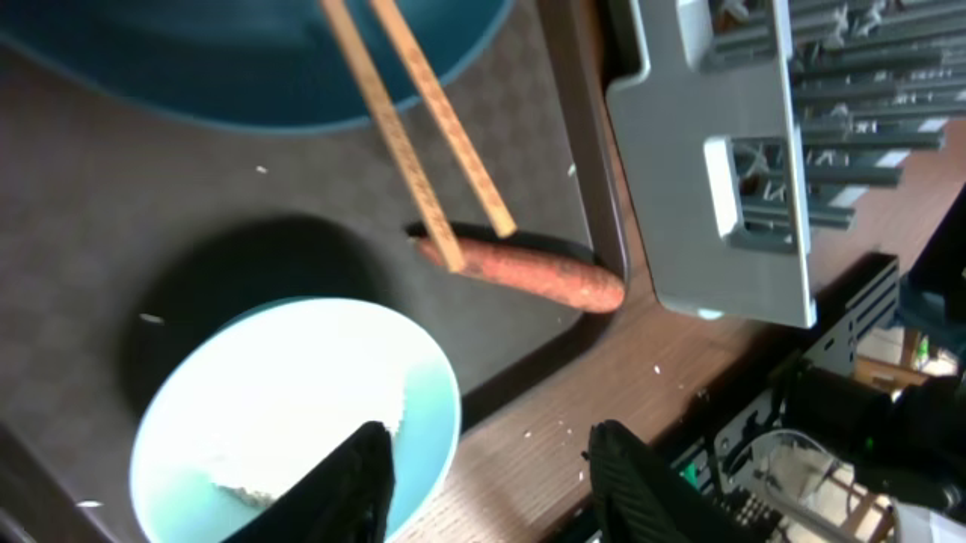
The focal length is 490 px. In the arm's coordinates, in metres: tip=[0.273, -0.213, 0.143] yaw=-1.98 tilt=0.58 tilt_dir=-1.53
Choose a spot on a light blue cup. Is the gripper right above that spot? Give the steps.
Light blue cup: pixel (279, 349)
Where the gripper would land: (343, 312)
Error right in the picture ≈ -0.019 m
Error up in the picture ≈ -0.025 m
Picture right, in the arm's axes = (cos(yaw), sin(yaw)) = (cos(-1.98), sin(-1.98)) = (-0.398, -0.917)
Picture up, in the arm's axes = (-sin(yaw), cos(yaw)) = (0.917, -0.398)
Move = error right · picture right + error up · picture up = -0.019 · (-0.398, -0.917) + (-0.025) · (0.917, -0.398) = (-0.015, 0.027) m
Target = tip + move = (0.273, -0.213) + (-0.015, 0.027) = (0.258, -0.186) m
Distance to move = √((-0.015)² + 0.027²) = 0.031 m
Lined up (within 0.02 m)? 0.031 ≥ 0.02, so no
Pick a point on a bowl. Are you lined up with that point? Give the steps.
Bowl: pixel (233, 62)
Where the gripper would land: (343, 312)
Error right in the picture ≈ -0.027 m
Error up in the picture ≈ 0.091 m
Picture right, in the arm's axes = (cos(yaw), sin(yaw)) = (cos(-1.98), sin(-1.98)) = (-0.398, -0.917)
Picture up, in the arm's axes = (-sin(yaw), cos(yaw)) = (0.917, -0.398)
Move = error right · picture right + error up · picture up = -0.027 · (-0.398, -0.917) + 0.091 · (0.917, -0.398) = (0.094, -0.011) m
Target = tip + move = (0.273, -0.213) + (0.094, -0.011) = (0.367, -0.224) m
Distance to move = √(0.094² + (-0.011)²) = 0.095 m
Lined up (within 0.02 m)? 0.095 ≥ 0.02, so no
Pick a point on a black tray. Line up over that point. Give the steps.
Black tray: pixel (136, 189)
Where the gripper would land: (343, 312)
Error right in the picture ≈ -0.063 m
Error up in the picture ≈ 0.044 m
Picture right, in the arm's axes = (cos(yaw), sin(yaw)) = (cos(-1.98), sin(-1.98)) = (-0.398, -0.917)
Picture up, in the arm's axes = (-sin(yaw), cos(yaw)) = (0.917, -0.398)
Move = error right · picture right + error up · picture up = -0.063 · (-0.398, -0.917) + 0.044 · (0.917, -0.398) = (0.065, 0.040) m
Target = tip + move = (0.273, -0.213) + (0.065, 0.040) = (0.338, -0.173) m
Distance to move = √(0.065² + 0.040²) = 0.076 m
Lined up to begin with (within 0.02 m)? 0.076 ≥ 0.02, so no
